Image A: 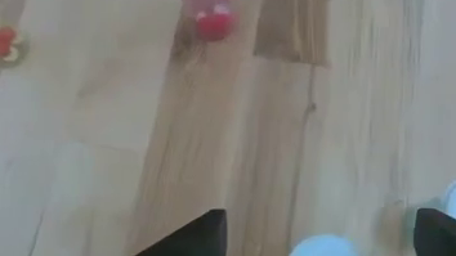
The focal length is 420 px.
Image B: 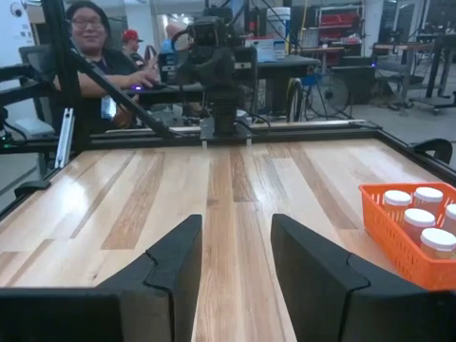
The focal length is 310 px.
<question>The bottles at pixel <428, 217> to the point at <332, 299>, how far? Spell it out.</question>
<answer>thirty-two centimetres</answer>
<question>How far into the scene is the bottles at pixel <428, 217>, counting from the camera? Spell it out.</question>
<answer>thirty-three centimetres</answer>
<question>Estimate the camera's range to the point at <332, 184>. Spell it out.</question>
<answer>fifty-five centimetres</answer>
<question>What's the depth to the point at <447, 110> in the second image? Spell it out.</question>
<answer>three hundred ninety-three centimetres</answer>
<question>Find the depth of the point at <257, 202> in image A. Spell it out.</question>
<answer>twenty centimetres</answer>
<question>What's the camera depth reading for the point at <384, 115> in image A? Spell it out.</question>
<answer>twenty centimetres</answer>
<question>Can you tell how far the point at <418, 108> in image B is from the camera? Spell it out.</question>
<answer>four hundred five centimetres</answer>
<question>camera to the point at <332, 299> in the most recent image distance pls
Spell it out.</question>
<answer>seven centimetres</answer>
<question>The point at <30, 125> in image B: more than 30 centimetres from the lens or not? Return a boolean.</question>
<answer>true</answer>
